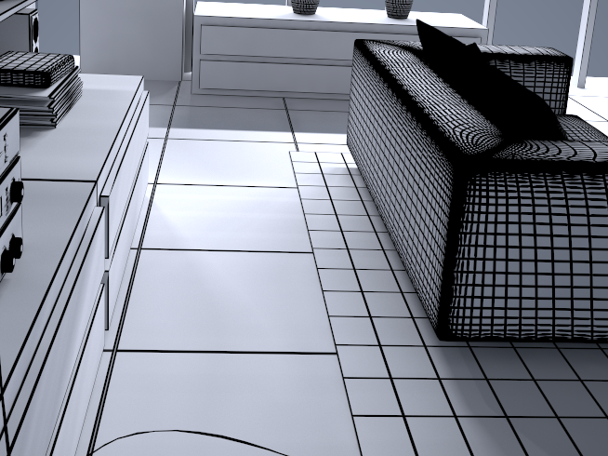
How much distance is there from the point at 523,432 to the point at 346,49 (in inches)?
117

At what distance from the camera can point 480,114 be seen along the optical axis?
2357mm

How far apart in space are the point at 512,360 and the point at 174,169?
1.70 meters

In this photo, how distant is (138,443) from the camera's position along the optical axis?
1799mm

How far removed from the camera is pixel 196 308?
7.67 ft

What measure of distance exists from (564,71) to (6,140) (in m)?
2.55

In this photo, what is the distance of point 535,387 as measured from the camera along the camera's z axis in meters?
2.09

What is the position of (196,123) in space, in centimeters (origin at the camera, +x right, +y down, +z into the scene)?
(-53, -52, 403)

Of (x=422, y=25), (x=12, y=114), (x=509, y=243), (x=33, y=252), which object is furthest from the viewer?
(x=422, y=25)

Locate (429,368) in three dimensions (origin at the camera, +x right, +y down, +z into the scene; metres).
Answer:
(0.31, 0.34, 2.14)

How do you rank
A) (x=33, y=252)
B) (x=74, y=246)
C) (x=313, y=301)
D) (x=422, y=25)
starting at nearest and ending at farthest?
(x=33, y=252) < (x=74, y=246) < (x=313, y=301) < (x=422, y=25)

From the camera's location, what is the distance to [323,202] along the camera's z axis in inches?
124

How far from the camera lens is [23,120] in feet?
7.41

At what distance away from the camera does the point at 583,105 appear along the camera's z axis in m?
4.90

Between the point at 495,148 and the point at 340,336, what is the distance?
0.64m

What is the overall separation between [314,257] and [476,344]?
25.2 inches

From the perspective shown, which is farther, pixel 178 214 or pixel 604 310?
pixel 178 214

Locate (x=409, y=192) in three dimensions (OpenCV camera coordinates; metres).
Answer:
(0.31, -0.11, 2.41)

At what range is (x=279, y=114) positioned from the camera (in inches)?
169

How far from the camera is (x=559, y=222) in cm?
202

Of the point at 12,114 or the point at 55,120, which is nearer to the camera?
the point at 12,114

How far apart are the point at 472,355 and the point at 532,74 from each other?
1.54 meters
